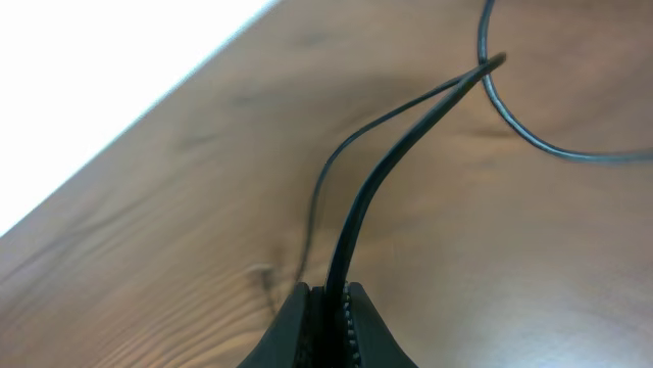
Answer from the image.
[INFO] farther object (point (370, 133) | point (547, 127)): point (370, 133)
[INFO] nearer to lens (point (12, 278) / point (591, 285)): point (591, 285)
[INFO] point-to-point distance point (619, 24)–point (370, 133) (centimeters): 23.0
[INFO] lens-to-point (475, 27) distance (centimeters): 32.7
[INFO] point (203, 311) range from camera (centimeters): 34.1
